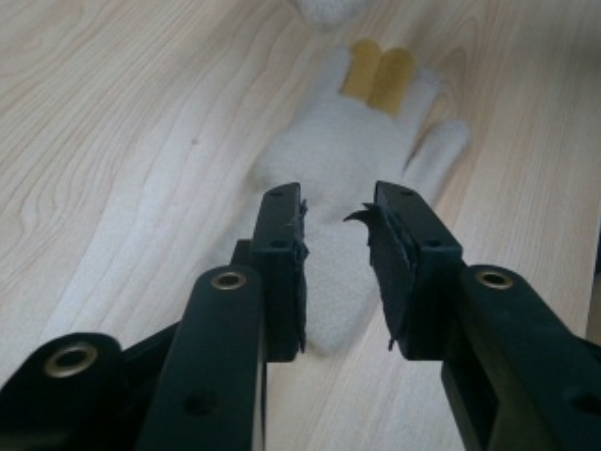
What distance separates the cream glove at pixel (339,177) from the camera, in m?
0.232 m
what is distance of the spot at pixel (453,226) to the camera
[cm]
22.7 cm
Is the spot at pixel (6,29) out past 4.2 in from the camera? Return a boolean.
true
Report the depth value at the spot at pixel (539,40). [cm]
30.6 cm
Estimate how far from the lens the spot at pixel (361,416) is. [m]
0.180 m
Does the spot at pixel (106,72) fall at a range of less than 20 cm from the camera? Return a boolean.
false
